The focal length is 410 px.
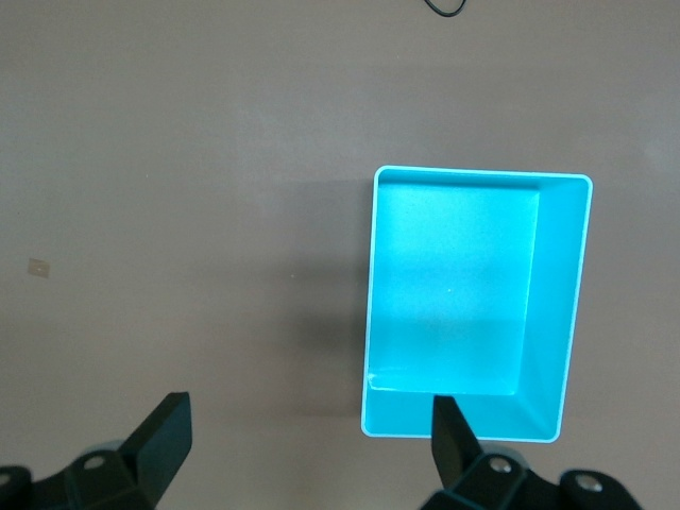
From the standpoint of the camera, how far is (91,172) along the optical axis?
0.544 metres

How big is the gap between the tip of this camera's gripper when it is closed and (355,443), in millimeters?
482

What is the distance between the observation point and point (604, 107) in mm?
527

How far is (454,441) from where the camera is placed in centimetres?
11.8

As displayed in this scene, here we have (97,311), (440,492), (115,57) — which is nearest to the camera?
(440,492)

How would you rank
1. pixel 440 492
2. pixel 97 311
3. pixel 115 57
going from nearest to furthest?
pixel 440 492, pixel 115 57, pixel 97 311

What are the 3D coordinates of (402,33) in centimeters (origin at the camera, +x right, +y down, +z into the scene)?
(7.5, -28.2, 51.7)

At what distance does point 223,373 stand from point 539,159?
0.520m

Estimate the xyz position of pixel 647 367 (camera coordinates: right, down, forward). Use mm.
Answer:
(431, 156, 576)

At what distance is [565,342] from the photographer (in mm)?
482

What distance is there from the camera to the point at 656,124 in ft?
1.738

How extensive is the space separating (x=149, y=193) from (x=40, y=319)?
24.1 cm

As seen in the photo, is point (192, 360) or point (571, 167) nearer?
point (571, 167)

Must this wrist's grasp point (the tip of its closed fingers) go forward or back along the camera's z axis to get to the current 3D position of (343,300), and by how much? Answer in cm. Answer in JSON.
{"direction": "forward", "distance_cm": 40.2}

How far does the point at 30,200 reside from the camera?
550mm

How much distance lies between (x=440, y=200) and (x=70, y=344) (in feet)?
1.818

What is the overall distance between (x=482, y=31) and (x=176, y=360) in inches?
23.67

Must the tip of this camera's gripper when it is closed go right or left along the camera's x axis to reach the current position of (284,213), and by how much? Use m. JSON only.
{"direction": "left", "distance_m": 0.067}

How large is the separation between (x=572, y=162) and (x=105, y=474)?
0.593m

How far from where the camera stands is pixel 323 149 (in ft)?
1.764

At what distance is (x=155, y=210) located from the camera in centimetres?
55.1

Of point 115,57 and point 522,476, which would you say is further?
point 115,57

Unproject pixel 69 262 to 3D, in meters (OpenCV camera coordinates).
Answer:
(-0.376, 0.009, 0.562)

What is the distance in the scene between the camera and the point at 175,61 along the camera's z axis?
0.523 metres

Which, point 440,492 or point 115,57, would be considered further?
point 115,57

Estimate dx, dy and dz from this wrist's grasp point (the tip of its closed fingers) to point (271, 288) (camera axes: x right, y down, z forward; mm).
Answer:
(-87, -16, 401)
